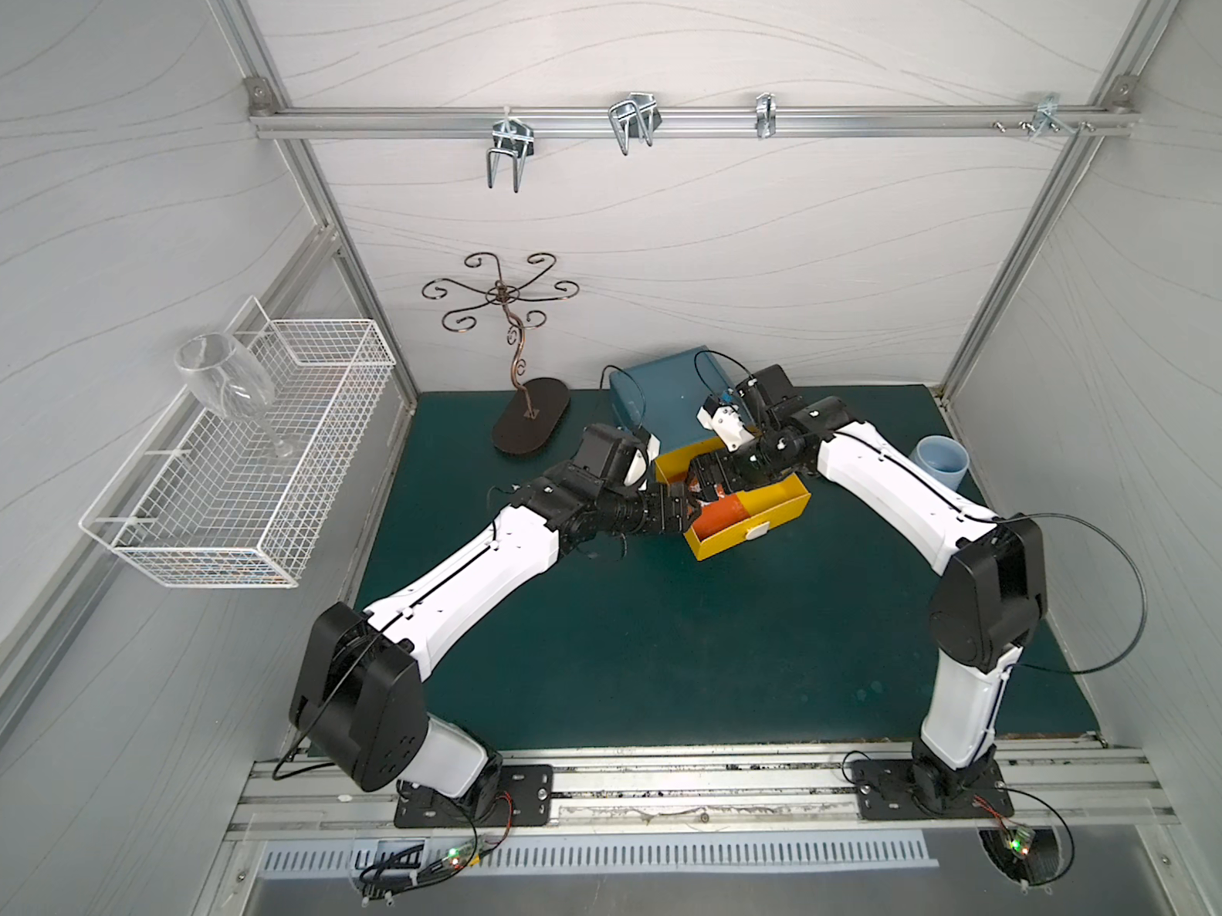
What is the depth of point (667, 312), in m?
1.143
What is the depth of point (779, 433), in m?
0.654
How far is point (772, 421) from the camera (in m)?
0.685
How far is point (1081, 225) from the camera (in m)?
0.900
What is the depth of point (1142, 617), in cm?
45.3
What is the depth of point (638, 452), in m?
0.669
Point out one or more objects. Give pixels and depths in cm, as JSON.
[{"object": "brown metal jewelry stand", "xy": [534, 408], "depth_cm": 117.0}]
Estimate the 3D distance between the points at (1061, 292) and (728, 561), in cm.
71.1
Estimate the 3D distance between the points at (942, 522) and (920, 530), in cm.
2.2
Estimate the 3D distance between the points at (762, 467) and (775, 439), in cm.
9.6
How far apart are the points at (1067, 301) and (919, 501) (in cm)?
62.8
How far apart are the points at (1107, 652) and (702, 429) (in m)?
0.700
